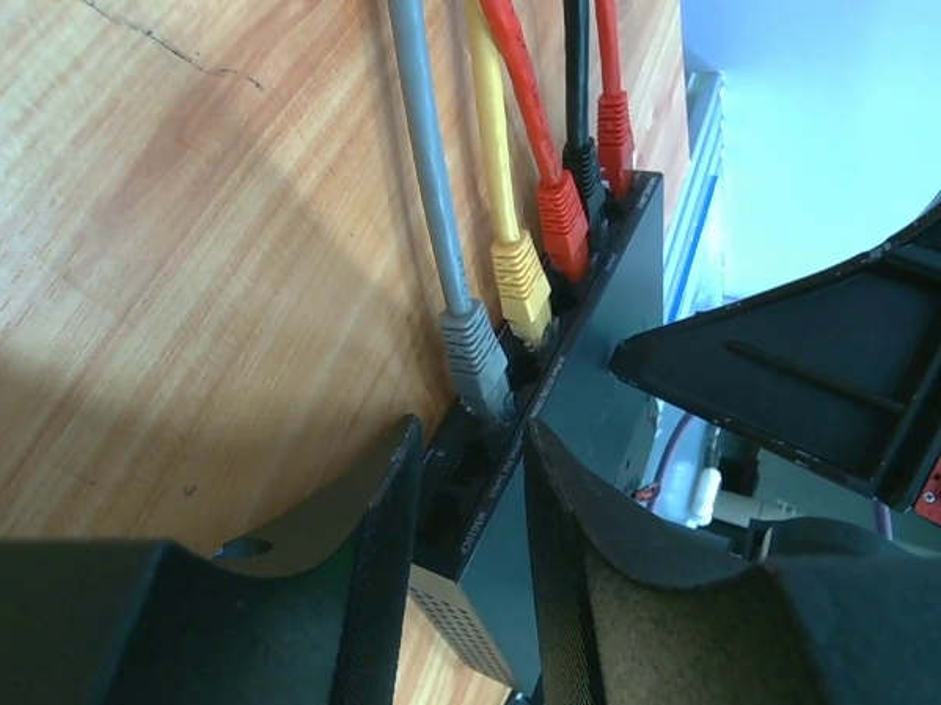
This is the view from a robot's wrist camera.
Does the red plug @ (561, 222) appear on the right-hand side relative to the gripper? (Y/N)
Y

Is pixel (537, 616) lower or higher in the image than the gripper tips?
Lower

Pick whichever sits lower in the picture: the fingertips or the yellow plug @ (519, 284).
The fingertips

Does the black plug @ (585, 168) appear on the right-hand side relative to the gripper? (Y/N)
Y

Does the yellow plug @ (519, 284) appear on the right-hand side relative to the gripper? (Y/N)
Y

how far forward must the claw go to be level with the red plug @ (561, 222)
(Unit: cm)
Around 5.6 cm

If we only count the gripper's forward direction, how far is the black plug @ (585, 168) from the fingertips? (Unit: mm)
Around 73 mm

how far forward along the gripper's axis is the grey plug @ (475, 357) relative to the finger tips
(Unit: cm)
Around 0.8 cm

